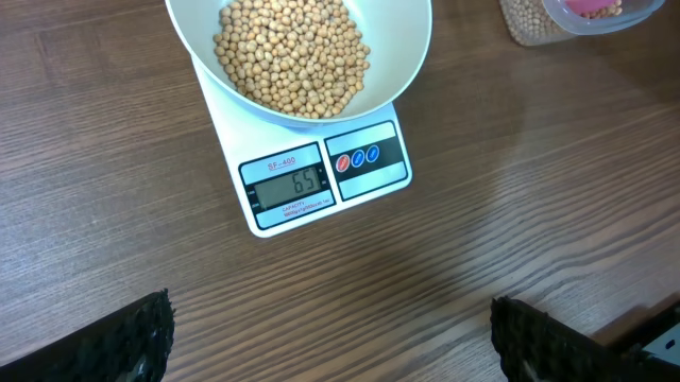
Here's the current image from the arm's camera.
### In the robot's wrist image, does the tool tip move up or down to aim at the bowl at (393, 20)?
up

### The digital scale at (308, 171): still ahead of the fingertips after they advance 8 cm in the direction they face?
Yes

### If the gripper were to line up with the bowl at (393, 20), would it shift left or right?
right

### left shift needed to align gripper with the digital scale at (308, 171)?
Yes

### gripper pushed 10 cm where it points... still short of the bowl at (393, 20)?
Yes

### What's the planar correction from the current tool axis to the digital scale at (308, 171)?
Left 2.7 cm, down 3.9 cm

